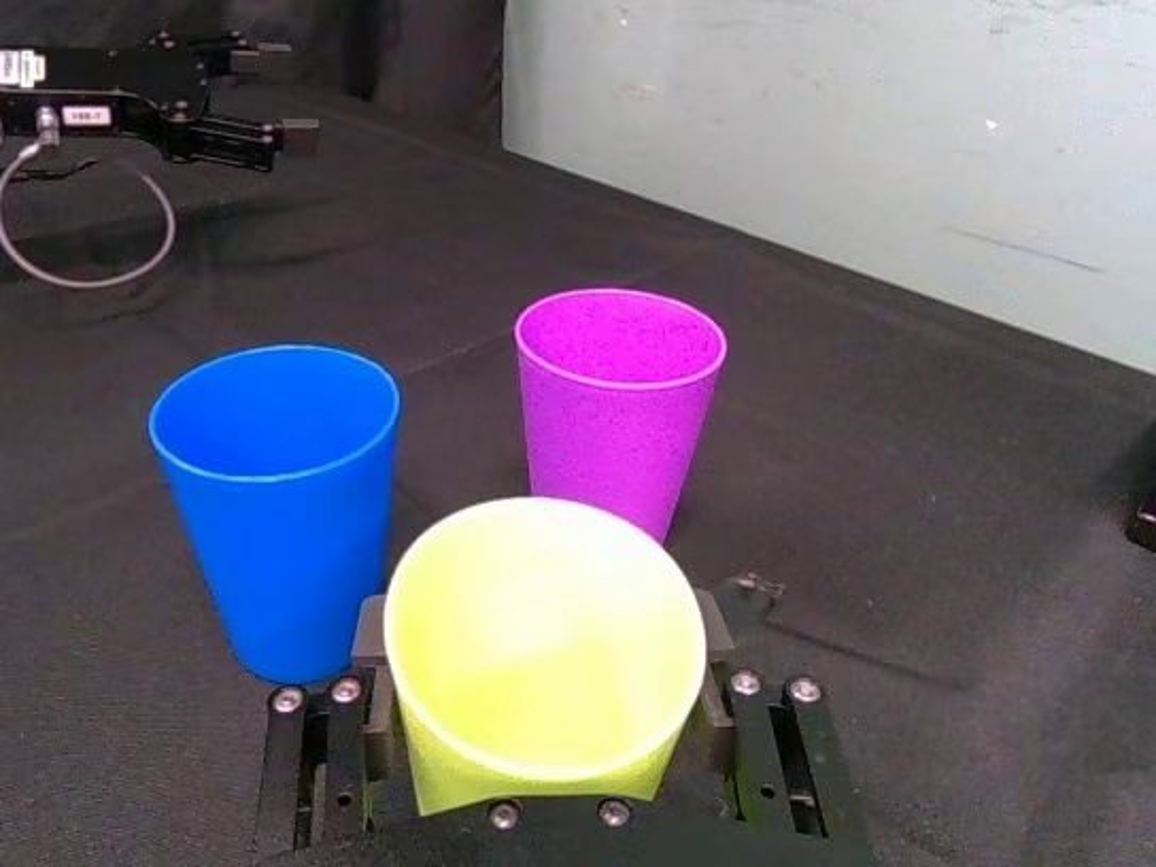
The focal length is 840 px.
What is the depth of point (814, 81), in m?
0.763
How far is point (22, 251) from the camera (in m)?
0.501
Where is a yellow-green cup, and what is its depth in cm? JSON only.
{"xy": [545, 627], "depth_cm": 18.3}
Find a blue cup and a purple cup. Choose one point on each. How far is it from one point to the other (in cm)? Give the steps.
Blue cup: at (275, 436), depth ≈ 25.2 cm
Purple cup: at (591, 411), depth ≈ 23.5 cm
Difference in the image plane ≈ 9.3 cm
Depth difference = 25.2 − 23.5 = 1.7 cm
Total distance = √(difference in the image plane² + depth difference²) = √(9.3² + 1.7²) = 9.5 cm
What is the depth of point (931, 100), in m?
0.689
